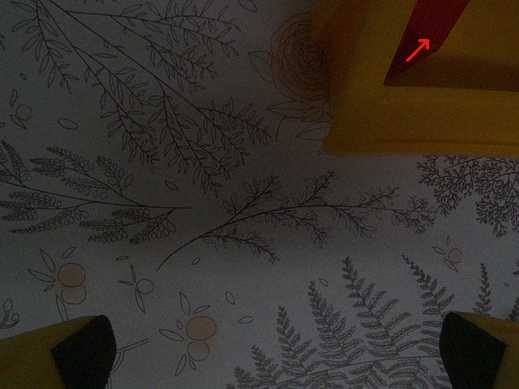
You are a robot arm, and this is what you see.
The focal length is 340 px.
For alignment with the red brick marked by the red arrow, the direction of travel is right.
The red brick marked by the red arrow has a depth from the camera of 4.8 inches.
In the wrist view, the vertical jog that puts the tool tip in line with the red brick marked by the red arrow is 2.9 inches up.
